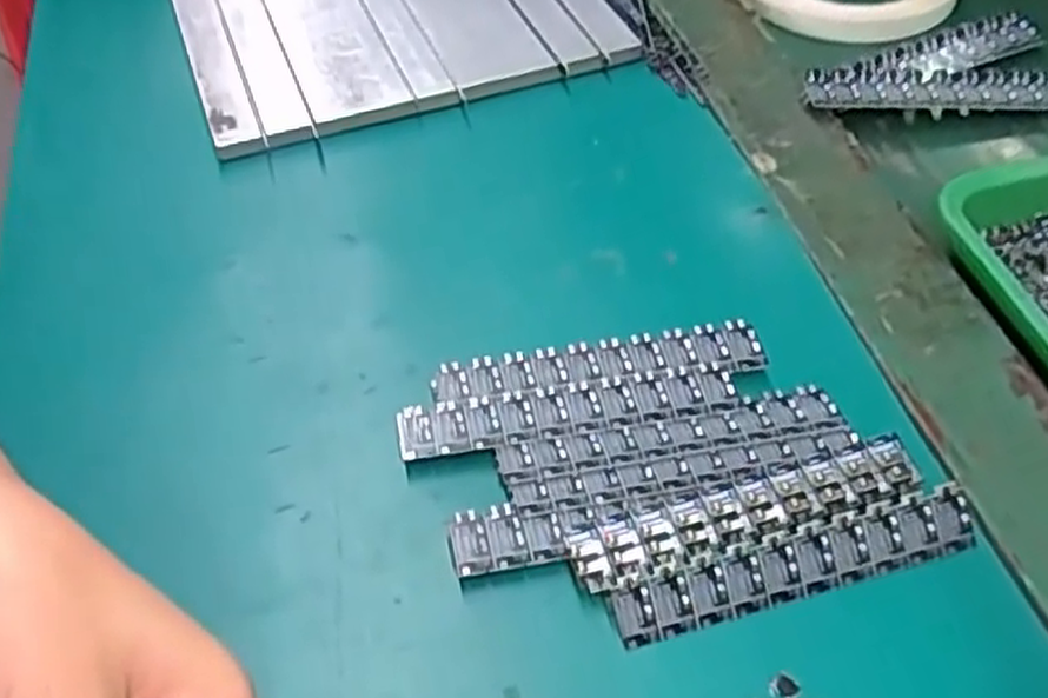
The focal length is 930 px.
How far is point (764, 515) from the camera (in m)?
0.270
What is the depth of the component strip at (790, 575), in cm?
26.4
